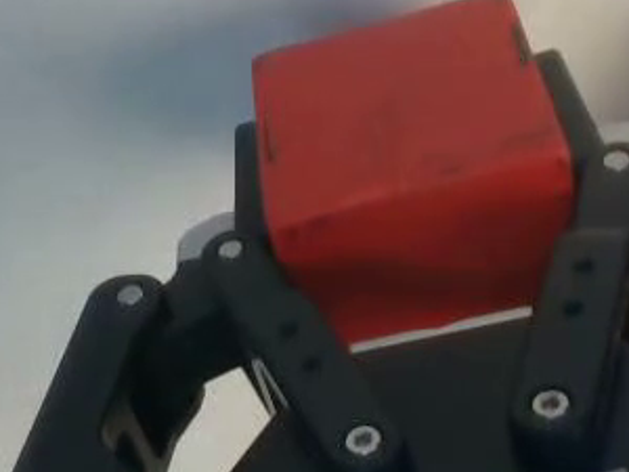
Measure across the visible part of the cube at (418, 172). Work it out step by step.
True size ≈ 4.3 cm
Endpoints: (264, 213), (564, 134)
Apparent size = sqrt((564 - 264)^2 + (213 - 134)^2) = 310 px
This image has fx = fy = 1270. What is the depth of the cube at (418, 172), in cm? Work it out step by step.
Distance from the camera = focal length * true size / apparent size = 1270 * 4.3 / 310 = 17.6 cm
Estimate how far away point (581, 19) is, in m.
0.28
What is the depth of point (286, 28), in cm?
27.6
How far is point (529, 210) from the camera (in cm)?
17.8
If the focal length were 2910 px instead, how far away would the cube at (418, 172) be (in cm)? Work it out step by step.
Distance from the camera = focal length * true size / apparent size = 2910 * 4.3 / 310 = 40.4 cm
